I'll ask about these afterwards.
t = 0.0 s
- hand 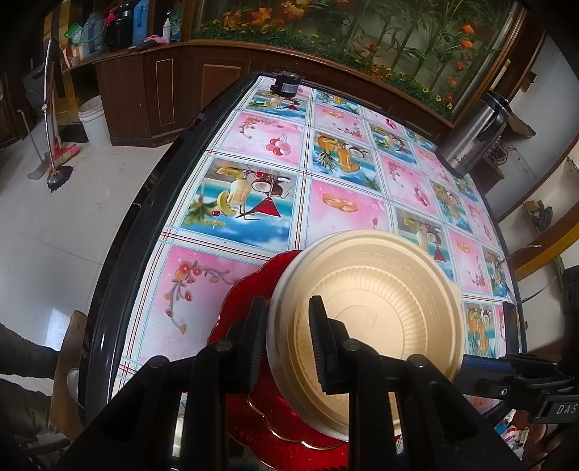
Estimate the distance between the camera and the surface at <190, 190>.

25.7 cm

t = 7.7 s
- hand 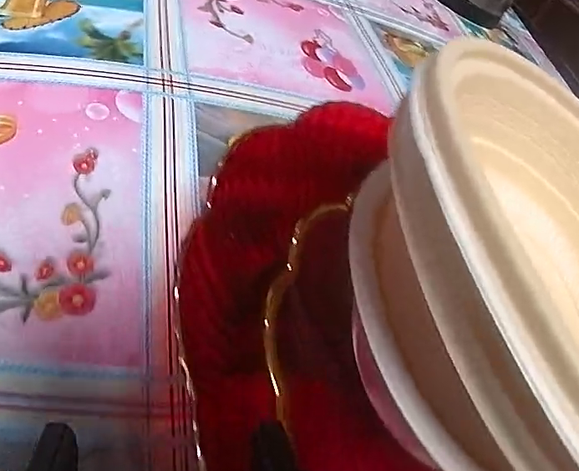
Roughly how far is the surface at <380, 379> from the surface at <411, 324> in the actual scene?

1.9 cm

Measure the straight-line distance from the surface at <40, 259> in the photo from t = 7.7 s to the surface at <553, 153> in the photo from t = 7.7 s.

19.0 cm

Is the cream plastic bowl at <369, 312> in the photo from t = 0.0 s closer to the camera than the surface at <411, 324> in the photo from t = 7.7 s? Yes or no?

no

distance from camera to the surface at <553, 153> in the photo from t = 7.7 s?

17.8 cm

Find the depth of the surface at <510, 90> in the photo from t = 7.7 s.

16.0 cm

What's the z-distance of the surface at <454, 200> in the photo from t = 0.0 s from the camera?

43.9 cm

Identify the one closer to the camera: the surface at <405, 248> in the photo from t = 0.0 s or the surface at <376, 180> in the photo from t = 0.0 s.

the surface at <405, 248> in the photo from t = 0.0 s

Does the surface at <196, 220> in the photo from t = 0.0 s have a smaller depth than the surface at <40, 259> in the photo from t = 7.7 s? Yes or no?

no

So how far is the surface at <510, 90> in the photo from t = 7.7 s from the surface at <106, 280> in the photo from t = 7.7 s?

15.2 cm

